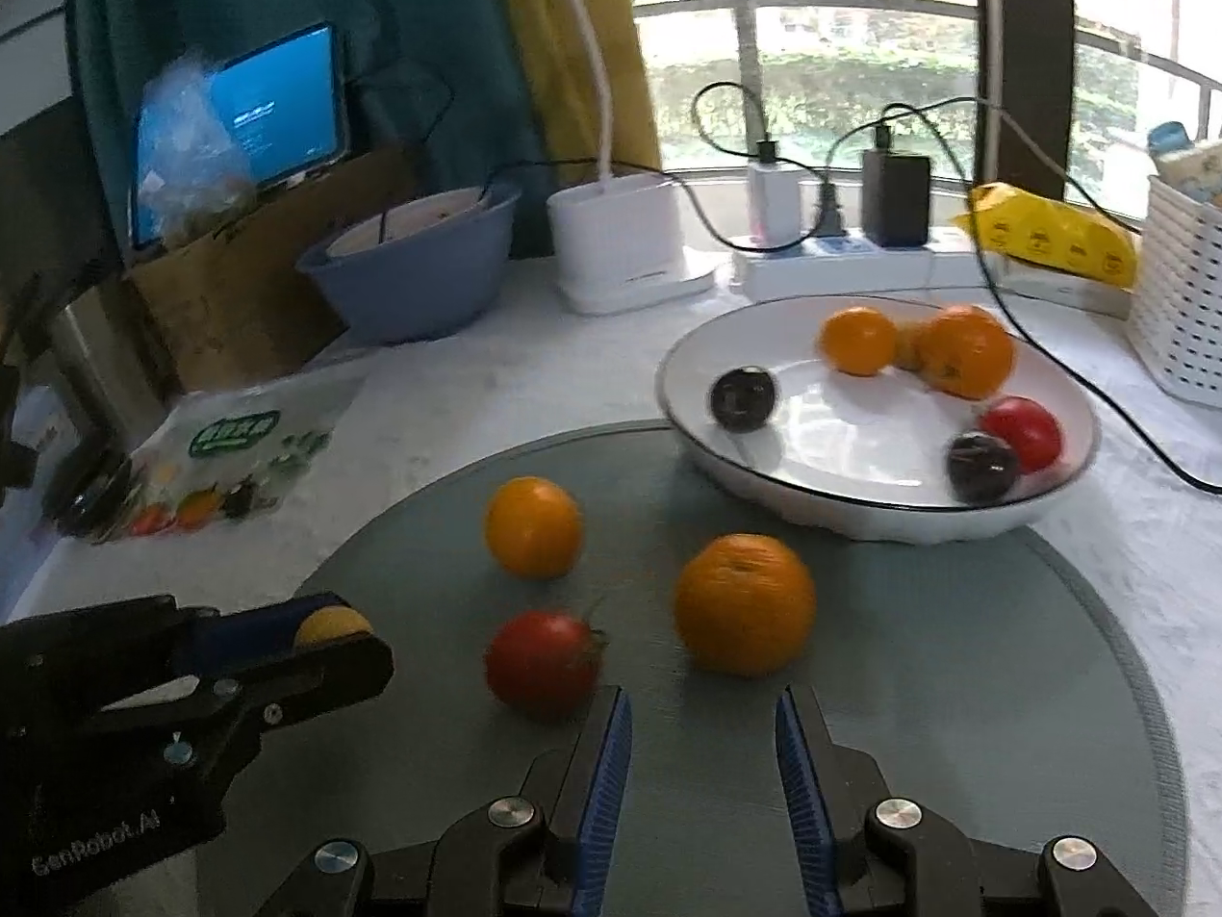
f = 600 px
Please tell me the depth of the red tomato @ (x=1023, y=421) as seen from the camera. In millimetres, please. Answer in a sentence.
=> The z-distance from the camera to the red tomato @ (x=1023, y=421) is 191 mm.
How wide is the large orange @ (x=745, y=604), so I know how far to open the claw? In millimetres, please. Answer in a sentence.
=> The true width of the large orange @ (x=745, y=604) is 37 mm.
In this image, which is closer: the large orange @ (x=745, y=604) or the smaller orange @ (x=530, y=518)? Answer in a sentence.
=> Between the large orange @ (x=745, y=604) and the smaller orange @ (x=530, y=518), the one that comes first in depth is the large orange.
